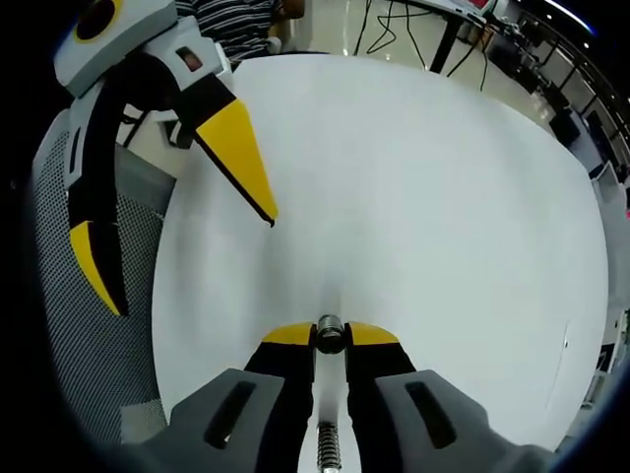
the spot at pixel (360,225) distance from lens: 17 cm
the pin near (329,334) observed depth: 10 cm
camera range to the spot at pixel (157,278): 15 cm
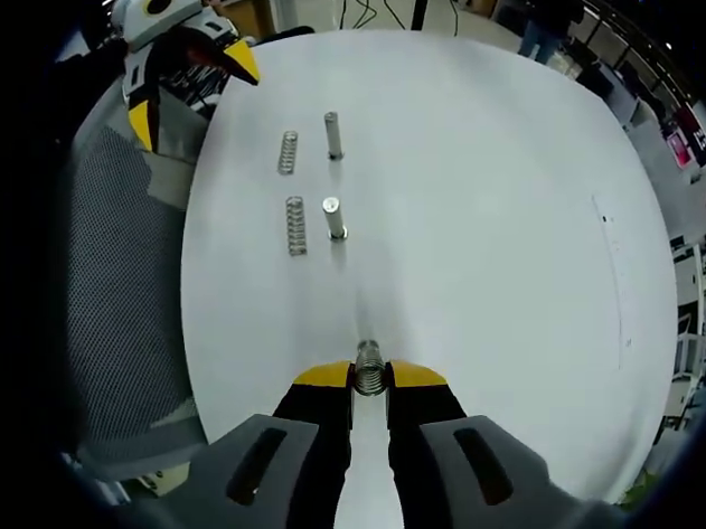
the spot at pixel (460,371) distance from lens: 18 cm
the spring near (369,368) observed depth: 12 cm
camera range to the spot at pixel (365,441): 16 cm
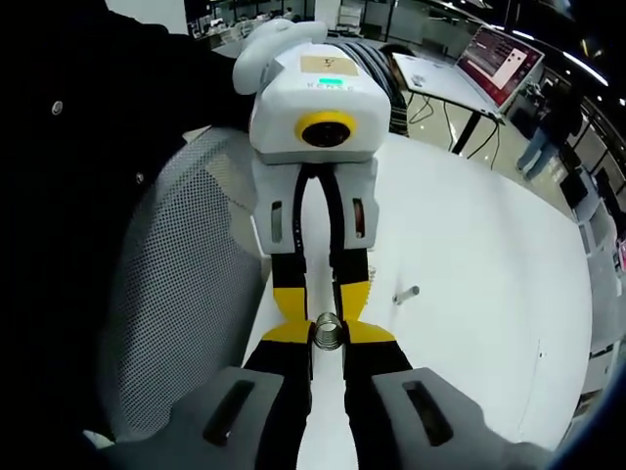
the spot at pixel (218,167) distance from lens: 22 cm
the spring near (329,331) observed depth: 11 cm
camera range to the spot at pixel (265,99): 7 cm
